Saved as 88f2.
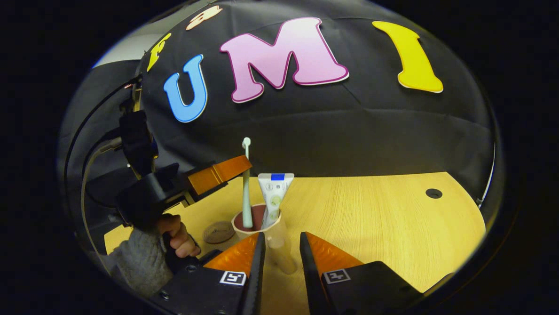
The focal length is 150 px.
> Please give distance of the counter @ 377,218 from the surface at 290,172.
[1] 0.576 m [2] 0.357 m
2
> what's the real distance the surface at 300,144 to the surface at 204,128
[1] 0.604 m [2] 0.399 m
2
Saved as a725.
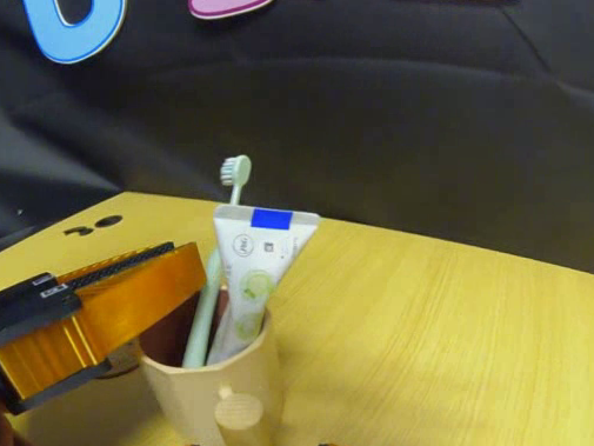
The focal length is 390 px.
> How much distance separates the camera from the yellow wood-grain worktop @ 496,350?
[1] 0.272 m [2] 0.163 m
1
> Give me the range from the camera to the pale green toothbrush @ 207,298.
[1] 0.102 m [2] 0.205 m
2
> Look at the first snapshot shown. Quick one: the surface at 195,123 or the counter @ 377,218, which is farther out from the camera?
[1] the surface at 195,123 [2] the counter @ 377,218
1
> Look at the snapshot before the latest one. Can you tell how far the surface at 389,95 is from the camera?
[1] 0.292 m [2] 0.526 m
1
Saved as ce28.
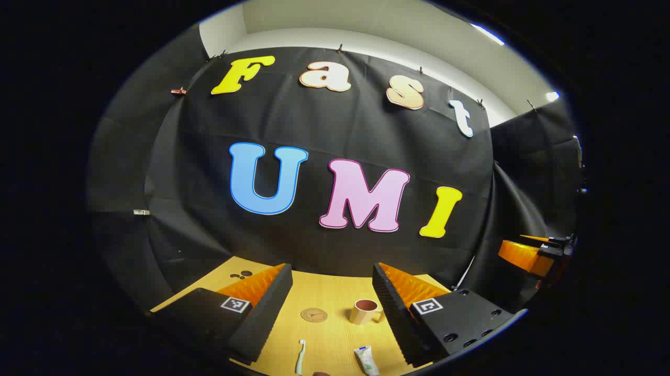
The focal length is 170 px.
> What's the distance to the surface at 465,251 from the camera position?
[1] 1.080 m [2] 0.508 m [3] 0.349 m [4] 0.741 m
4
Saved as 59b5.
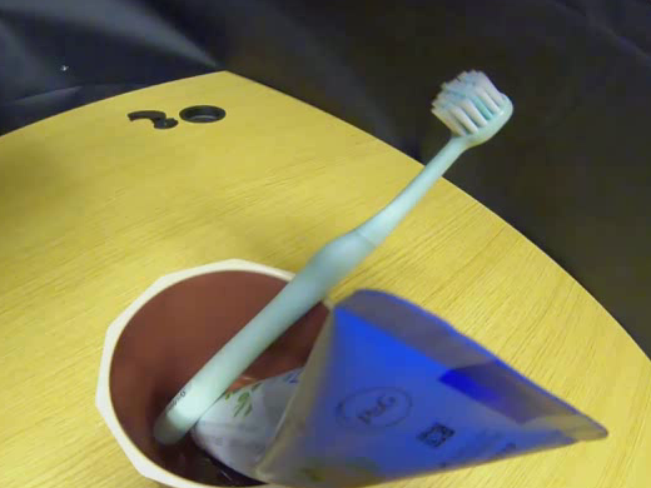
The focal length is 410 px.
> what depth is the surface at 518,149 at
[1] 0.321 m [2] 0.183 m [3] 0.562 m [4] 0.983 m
1
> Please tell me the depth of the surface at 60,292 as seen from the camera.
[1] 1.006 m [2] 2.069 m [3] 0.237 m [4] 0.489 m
3
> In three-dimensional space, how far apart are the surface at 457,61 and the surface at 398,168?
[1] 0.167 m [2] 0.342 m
1
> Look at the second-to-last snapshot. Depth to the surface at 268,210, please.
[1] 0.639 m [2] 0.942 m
1
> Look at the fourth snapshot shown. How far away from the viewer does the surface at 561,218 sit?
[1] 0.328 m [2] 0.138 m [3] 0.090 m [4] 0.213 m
1
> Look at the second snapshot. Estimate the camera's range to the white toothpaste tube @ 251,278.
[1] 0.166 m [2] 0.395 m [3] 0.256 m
1
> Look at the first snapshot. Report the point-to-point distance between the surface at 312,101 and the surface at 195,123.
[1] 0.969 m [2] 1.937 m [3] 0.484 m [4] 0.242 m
3
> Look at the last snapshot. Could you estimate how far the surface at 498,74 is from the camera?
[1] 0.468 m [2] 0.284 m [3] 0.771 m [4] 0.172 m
2
